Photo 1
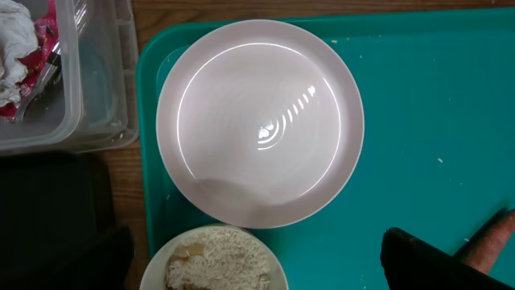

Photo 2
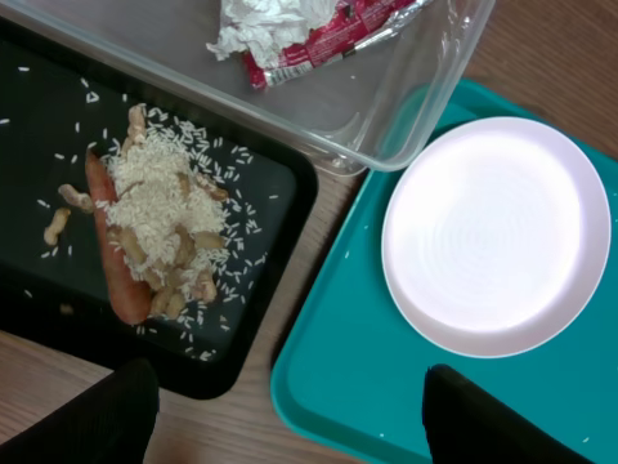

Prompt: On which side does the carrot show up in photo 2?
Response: Left

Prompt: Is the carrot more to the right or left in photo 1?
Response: Right

